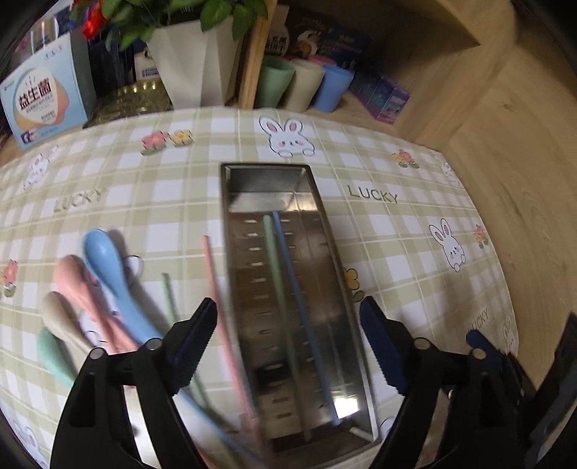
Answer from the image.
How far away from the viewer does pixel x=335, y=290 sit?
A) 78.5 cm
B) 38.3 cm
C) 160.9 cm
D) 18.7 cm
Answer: D)
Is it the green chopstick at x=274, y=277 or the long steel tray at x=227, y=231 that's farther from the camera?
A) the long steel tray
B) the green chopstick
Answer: B)
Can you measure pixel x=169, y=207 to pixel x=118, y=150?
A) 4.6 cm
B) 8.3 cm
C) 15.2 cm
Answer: C)
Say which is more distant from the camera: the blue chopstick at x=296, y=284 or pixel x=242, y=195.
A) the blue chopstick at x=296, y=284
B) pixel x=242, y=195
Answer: B)
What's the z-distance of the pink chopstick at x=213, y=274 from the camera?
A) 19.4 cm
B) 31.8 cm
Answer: A)
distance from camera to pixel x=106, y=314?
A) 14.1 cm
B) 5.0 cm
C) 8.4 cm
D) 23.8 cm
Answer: A)
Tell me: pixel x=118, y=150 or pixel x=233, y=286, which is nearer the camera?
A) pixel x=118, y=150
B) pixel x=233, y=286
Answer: B)
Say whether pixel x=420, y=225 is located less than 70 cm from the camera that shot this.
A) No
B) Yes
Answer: B)
